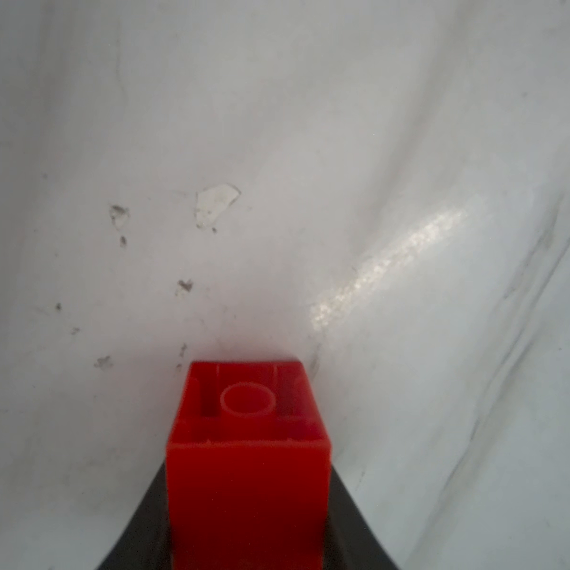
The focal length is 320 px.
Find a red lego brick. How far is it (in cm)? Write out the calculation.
Pixel: (248, 444)
Endpoints: (166, 465), (330, 465)
Size in pixels = 330 - 166 = 164 px
Physical size ≈ 3.2 cm
Distance from the camera = focal length * physical size / size in pixels = 320 * 3.2 / 164 = 6.2 cm
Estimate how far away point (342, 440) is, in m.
0.098
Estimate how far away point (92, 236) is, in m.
0.081
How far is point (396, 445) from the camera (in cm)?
9.9
